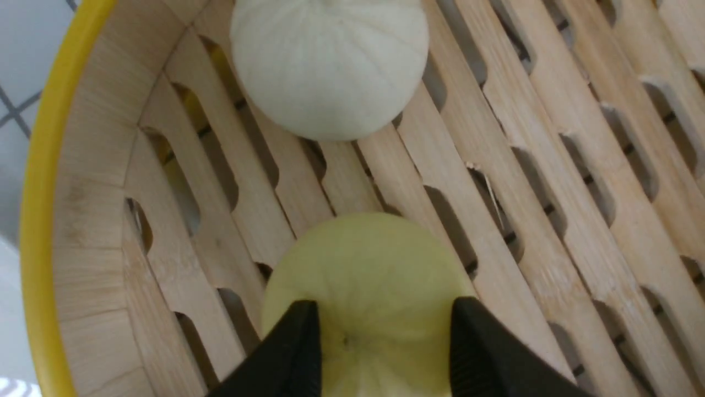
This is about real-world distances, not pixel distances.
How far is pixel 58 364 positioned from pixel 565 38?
0.527ft

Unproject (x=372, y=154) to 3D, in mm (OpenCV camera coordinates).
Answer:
(3, -16, 150)

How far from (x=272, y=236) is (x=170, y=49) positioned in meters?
0.07

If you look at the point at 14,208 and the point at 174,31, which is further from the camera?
the point at 14,208

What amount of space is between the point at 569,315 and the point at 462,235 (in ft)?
0.12

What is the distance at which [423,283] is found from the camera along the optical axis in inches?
4.44

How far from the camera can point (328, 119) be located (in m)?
0.12

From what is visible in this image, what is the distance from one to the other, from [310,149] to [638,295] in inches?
4.03

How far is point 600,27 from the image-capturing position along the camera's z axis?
0.15 m

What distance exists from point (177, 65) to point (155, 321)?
0.258ft

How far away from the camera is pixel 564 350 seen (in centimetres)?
14.1

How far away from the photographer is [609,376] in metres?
0.14

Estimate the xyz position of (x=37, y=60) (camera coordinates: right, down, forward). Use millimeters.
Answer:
(-133, -60, 204)

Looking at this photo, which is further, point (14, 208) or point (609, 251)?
point (14, 208)

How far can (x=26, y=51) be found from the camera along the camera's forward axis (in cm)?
20.5

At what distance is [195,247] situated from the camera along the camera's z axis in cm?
15.2

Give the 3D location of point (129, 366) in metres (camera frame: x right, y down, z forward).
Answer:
(-0.066, 0.045, 0.142)

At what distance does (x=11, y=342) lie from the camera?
0.581 feet

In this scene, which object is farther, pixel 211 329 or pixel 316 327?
pixel 211 329

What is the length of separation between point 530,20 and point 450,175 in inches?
2.04

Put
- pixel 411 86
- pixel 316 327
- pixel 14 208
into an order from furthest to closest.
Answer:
pixel 14 208 → pixel 411 86 → pixel 316 327

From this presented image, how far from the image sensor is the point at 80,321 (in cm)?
12.8

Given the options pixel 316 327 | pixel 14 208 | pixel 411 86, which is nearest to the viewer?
pixel 316 327
